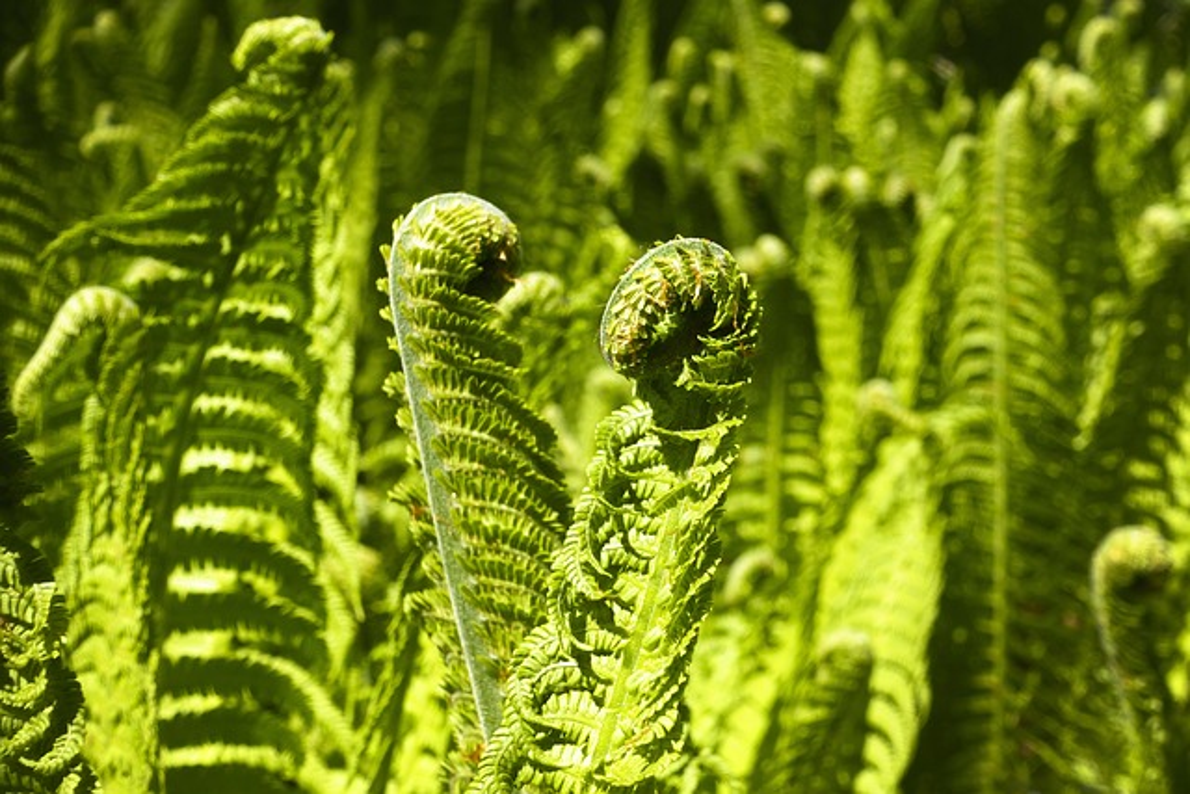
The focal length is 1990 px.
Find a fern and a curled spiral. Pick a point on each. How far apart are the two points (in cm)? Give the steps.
Fern: pixel (471, 450), depth ≈ 53.5 cm
Curled spiral: pixel (677, 309), depth ≈ 48.2 cm
Offset across the image ≈ 6.4 cm
Depth offset = 53.5 - 48.2 = 5.3 cm
Distance = sqrt(offset across the image^2 + depth offset^2) = sqrt(6.4^2 + 5.3^2) = 8.3 cm
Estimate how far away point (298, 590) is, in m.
0.677
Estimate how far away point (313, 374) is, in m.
0.675
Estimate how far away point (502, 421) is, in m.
0.542
